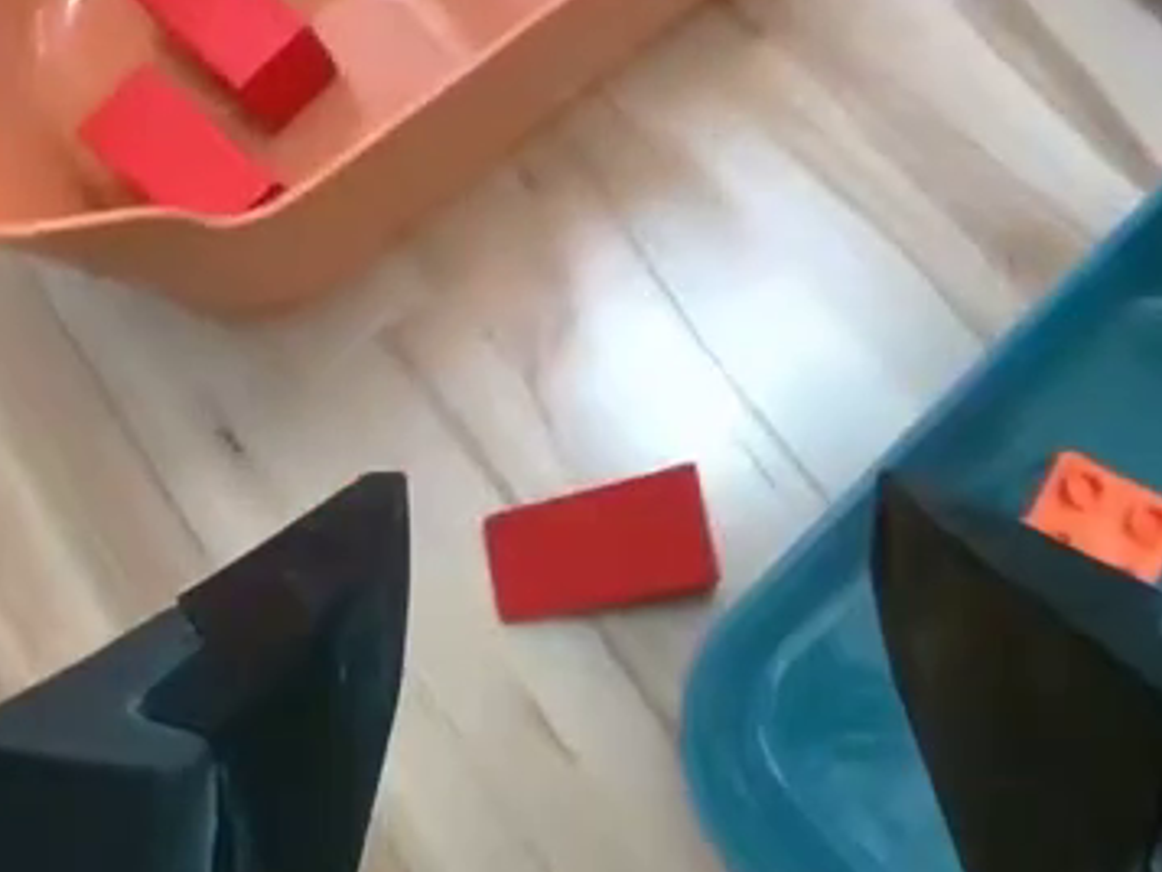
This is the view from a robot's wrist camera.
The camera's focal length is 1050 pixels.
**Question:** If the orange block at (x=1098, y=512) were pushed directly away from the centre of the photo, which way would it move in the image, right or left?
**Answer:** right

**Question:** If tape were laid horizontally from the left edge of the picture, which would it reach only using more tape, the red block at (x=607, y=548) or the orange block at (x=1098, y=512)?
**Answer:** the orange block

